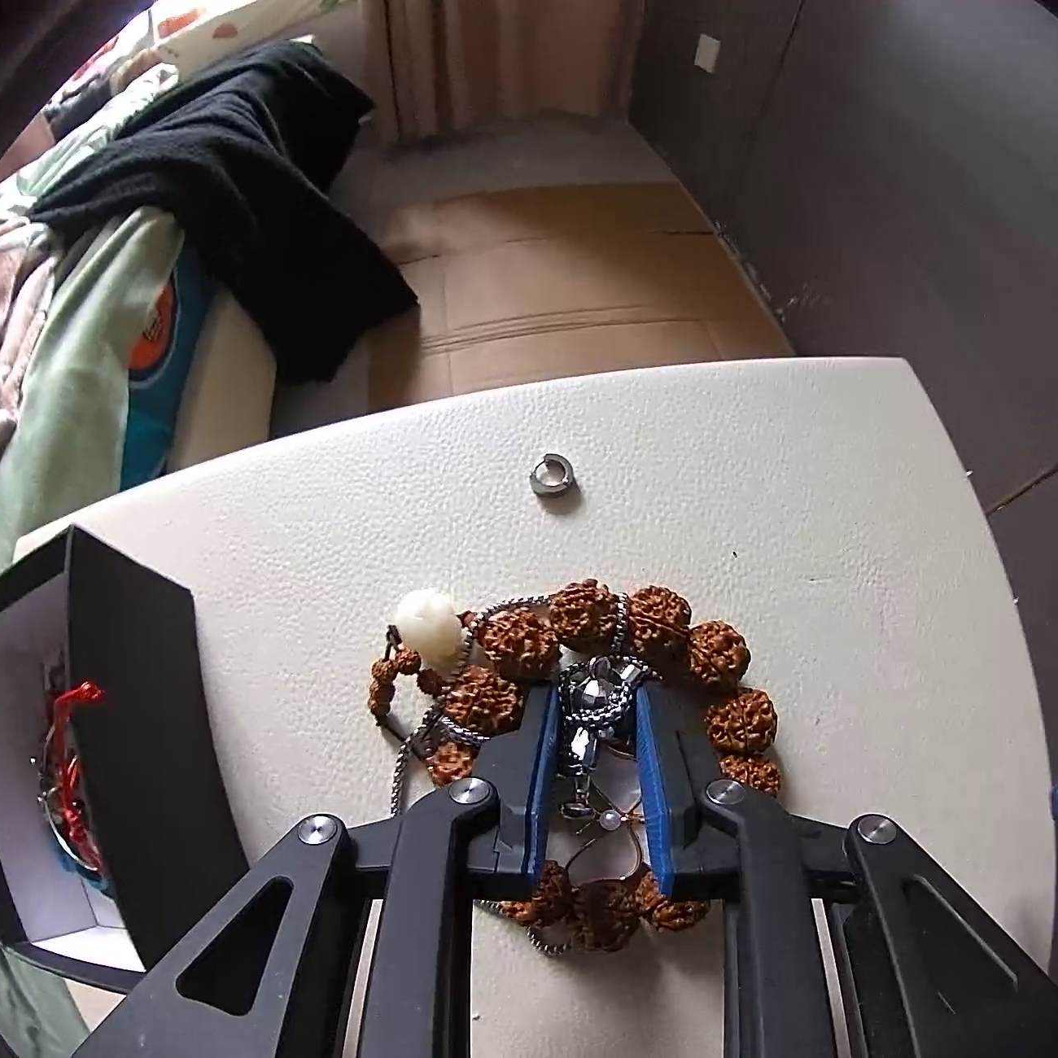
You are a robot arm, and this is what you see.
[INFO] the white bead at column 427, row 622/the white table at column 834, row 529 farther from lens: white table
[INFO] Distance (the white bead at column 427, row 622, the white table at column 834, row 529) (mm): 124
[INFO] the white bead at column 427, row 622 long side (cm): 2.1
